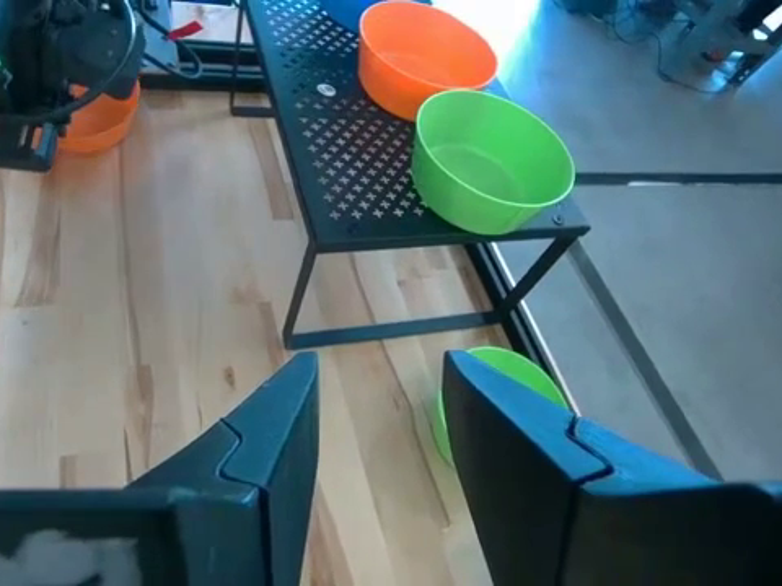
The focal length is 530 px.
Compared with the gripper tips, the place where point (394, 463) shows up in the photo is lower.
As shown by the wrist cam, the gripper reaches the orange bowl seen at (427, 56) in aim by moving up.
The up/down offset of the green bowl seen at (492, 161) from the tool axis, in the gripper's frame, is 2mm up.
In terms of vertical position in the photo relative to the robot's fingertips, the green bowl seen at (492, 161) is further up.
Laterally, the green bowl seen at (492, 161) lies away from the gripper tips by 109mm to the right.
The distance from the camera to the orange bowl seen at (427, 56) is 465mm.
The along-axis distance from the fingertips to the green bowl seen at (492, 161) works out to 338mm.
